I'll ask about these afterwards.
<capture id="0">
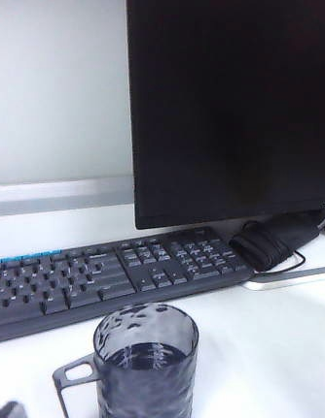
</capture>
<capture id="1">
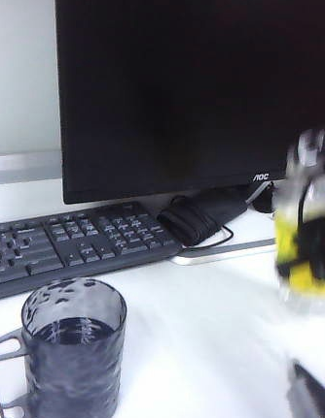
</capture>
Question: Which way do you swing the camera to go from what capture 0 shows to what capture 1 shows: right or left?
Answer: Right

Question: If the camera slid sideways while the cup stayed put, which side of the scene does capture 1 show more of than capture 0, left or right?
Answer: Right

